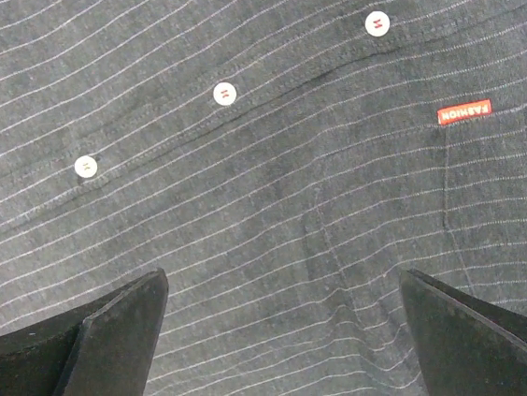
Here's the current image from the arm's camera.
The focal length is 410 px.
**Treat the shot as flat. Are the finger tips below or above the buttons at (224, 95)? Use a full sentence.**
In the shot, the finger tips are below the buttons at (224, 95).

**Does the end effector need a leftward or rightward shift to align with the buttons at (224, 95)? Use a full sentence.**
Aligning the TCP with the buttons at (224, 95) requires a shift to the left.

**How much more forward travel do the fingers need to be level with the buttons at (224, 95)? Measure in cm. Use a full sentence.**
Counting only the direction the gripper points, the buttons at (224, 95) is ahead of the jaw tips by 10.2 centimeters.

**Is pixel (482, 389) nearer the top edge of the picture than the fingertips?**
No.

